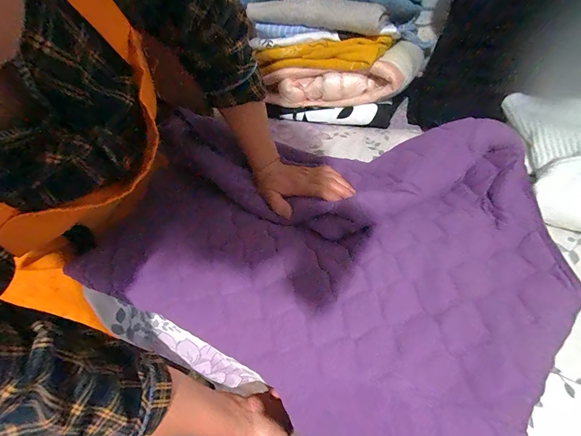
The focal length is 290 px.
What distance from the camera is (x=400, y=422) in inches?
11.19

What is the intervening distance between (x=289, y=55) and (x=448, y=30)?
0.390m

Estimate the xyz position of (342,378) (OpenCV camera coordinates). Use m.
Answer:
(0.055, 0.171, 0.307)

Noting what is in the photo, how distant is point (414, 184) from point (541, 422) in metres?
0.262

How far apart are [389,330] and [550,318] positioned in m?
0.145

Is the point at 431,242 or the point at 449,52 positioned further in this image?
the point at 449,52

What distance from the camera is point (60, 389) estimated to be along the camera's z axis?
247 millimetres

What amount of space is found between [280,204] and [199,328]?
0.203 meters

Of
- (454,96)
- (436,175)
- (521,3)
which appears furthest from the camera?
(454,96)

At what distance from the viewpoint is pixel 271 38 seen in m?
0.575

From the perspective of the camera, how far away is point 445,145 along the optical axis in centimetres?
34.4

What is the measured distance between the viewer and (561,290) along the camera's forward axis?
0.914ft

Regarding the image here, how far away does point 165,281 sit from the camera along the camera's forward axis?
1.169 ft

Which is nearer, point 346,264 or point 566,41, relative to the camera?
point 346,264

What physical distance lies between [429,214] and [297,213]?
17.7 centimetres

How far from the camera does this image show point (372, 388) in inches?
11.60

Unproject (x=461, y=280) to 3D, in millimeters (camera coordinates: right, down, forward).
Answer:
(188, 68, 316)

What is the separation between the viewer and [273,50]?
58.8cm

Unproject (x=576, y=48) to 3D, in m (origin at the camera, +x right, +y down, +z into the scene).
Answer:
(0.587, -0.349, 0.590)

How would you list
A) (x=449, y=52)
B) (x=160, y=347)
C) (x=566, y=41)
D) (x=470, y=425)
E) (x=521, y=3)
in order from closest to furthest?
(x=470, y=425) < (x=160, y=347) < (x=521, y=3) < (x=566, y=41) < (x=449, y=52)

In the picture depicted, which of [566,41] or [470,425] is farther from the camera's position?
[566,41]

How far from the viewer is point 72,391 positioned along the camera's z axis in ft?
0.846

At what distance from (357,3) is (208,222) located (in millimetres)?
436
